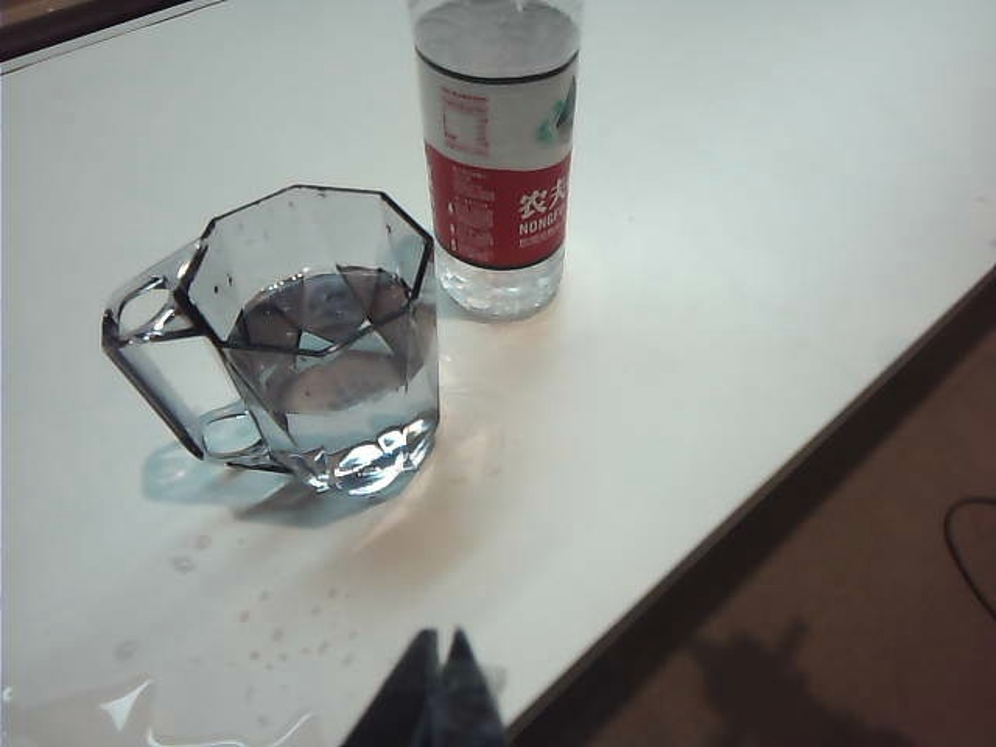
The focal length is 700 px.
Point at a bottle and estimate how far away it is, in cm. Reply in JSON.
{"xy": [495, 58], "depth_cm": 26.2}
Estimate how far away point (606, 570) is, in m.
0.272
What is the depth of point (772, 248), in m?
0.388
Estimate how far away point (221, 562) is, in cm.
27.4
